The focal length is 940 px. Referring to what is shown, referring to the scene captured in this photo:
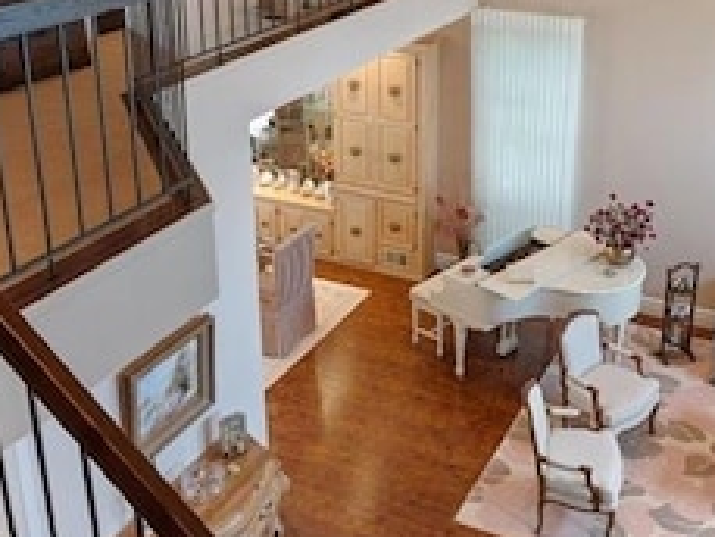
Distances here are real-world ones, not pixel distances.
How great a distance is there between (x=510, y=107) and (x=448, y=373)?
7.62 feet

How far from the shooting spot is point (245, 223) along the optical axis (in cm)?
495

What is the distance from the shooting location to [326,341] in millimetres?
7838

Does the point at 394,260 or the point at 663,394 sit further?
the point at 394,260

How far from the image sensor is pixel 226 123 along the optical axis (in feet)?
15.4

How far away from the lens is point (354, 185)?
8.74 metres

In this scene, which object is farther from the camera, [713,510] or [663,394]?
[663,394]

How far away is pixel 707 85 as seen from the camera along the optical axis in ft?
23.4

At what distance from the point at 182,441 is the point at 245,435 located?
20.0 inches

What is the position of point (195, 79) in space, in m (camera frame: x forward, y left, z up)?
(4.38, 0.75, 0.90)

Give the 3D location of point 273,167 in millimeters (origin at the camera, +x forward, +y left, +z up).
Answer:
(9187, 801, 1023)

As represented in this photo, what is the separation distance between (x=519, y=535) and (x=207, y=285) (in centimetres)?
303

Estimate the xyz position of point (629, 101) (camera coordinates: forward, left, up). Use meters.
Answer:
(7.52, -2.26, 1.39)

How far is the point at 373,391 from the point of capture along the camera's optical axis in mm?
7219

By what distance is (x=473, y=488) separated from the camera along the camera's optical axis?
246 inches

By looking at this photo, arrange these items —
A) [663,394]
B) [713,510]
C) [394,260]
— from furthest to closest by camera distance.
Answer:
[394,260] → [663,394] → [713,510]

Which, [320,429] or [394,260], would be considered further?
[394,260]

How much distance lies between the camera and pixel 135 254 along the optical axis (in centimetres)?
334

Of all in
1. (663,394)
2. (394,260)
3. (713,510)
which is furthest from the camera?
(394,260)

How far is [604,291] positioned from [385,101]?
8.75 ft

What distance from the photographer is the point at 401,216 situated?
863 cm

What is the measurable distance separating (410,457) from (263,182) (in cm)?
359

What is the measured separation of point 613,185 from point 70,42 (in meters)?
4.59
